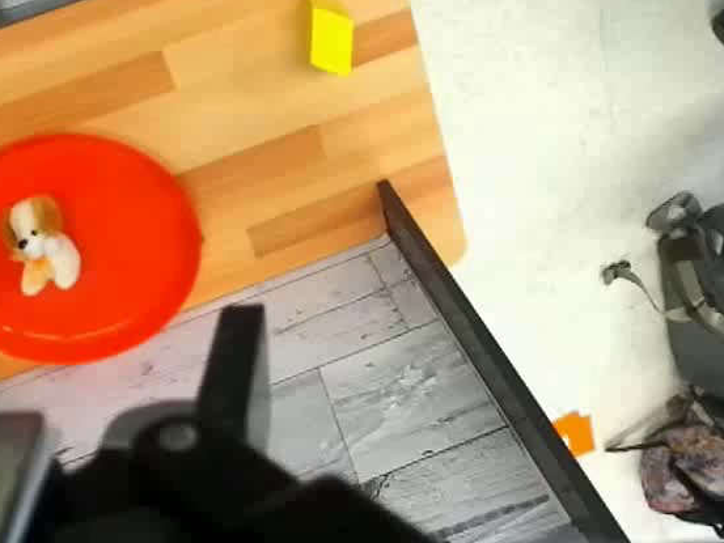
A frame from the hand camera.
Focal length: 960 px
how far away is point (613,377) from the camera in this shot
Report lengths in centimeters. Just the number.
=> 158.9
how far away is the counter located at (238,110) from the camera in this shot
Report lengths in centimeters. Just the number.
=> 66.2
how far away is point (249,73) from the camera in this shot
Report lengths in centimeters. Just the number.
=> 65.2
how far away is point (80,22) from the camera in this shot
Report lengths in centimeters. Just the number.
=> 61.3
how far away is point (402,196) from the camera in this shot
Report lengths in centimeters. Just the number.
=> 71.3
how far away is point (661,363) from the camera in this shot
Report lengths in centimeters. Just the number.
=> 160.0
